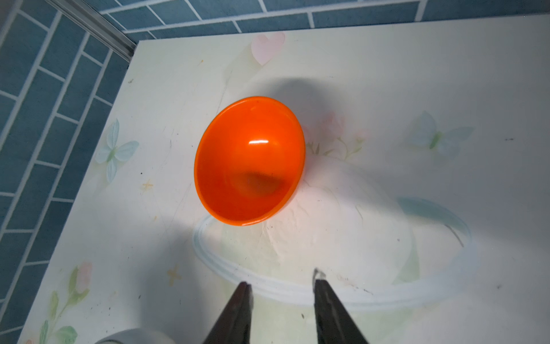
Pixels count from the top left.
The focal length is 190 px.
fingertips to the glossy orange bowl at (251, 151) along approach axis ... 15 cm.
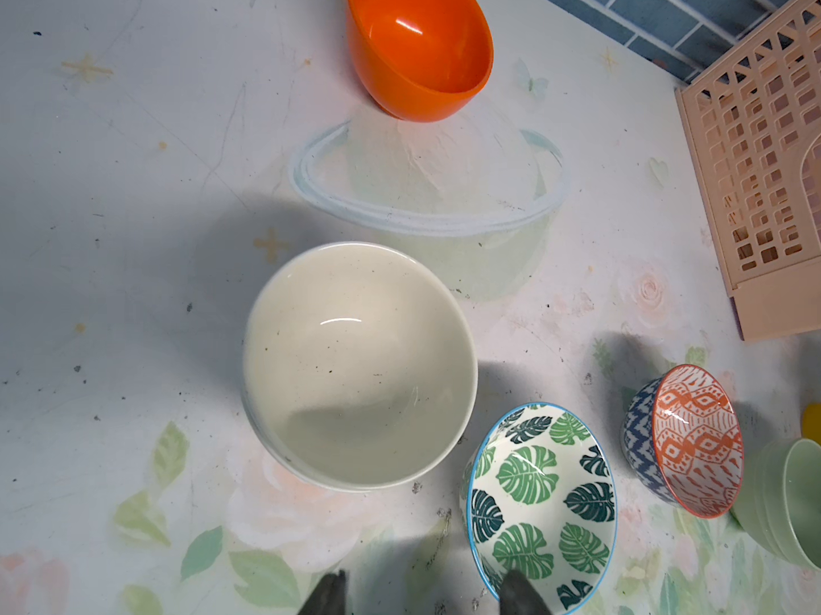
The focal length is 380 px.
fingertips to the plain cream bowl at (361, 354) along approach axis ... 15 cm.
